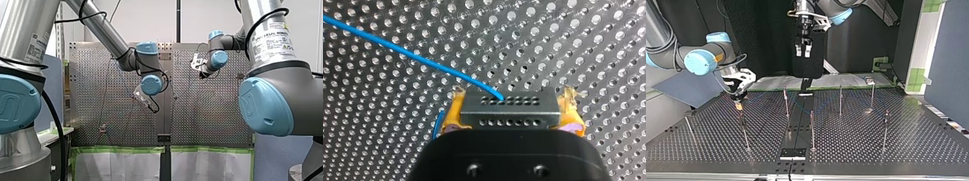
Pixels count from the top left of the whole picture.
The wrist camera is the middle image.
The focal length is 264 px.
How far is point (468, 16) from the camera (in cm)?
27.9
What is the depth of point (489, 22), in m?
0.278
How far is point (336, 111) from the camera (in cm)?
38.9
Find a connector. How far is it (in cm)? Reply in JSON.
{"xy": [507, 119], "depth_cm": 11.7}
